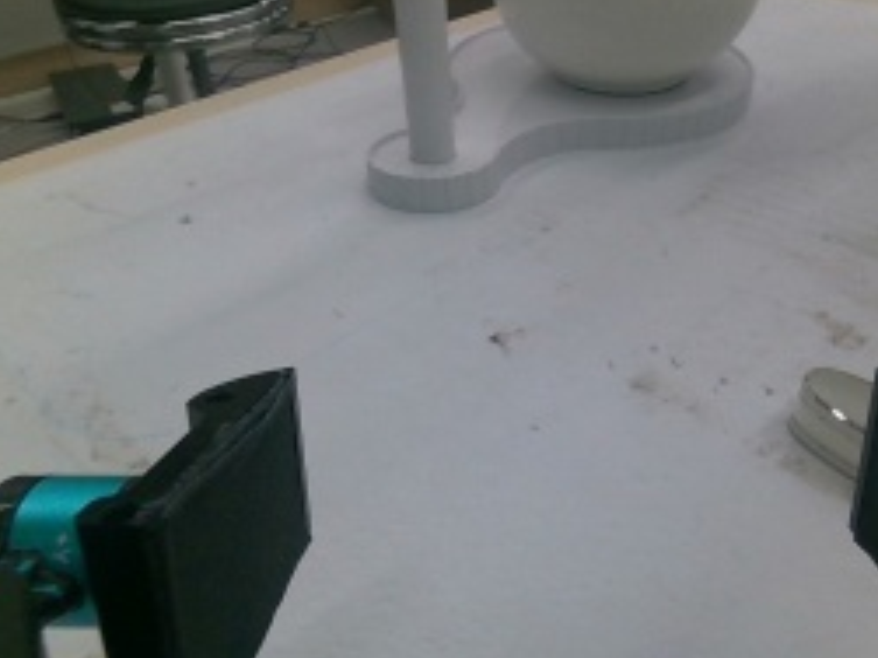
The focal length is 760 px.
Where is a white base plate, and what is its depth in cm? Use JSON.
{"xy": [533, 117], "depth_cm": 35.8}
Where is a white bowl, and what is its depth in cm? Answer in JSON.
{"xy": [624, 40], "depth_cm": 34.4}
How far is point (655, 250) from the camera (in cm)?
29.7
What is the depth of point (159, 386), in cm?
23.8
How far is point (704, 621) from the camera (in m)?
0.177
